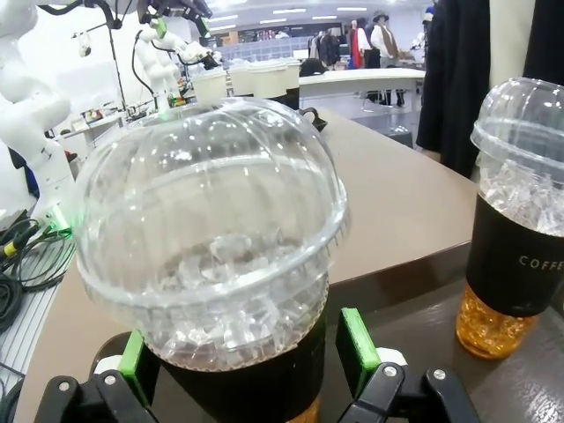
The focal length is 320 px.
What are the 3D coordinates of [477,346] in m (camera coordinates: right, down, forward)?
(0.136, 0.089, 0.182)

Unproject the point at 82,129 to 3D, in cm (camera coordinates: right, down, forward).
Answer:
(-147.2, -66.4, 196.1)

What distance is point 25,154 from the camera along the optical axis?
615mm

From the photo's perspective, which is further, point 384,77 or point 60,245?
point 384,77

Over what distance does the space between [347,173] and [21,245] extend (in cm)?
79.3

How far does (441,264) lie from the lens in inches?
10.03

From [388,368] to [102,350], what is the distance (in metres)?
0.210

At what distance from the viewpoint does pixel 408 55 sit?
5395mm

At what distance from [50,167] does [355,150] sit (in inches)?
29.70

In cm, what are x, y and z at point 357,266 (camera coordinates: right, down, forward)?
(7.2, 4.5, 30.1)

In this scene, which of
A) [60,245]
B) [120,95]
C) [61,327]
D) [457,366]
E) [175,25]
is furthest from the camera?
[175,25]

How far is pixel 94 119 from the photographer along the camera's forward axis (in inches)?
81.02

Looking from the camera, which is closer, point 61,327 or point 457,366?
point 457,366

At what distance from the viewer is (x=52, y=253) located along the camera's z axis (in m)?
0.681

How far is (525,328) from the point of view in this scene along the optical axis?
0.505ft

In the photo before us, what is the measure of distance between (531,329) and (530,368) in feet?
0.132

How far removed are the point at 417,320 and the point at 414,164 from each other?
0.346 metres

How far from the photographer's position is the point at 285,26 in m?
5.227

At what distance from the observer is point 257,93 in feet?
2.198

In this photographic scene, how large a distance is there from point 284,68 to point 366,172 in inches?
12.51

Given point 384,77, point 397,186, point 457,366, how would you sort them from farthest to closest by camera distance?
point 384,77 → point 397,186 → point 457,366

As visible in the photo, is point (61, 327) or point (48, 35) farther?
point (48, 35)

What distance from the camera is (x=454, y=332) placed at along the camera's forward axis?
0.209 meters
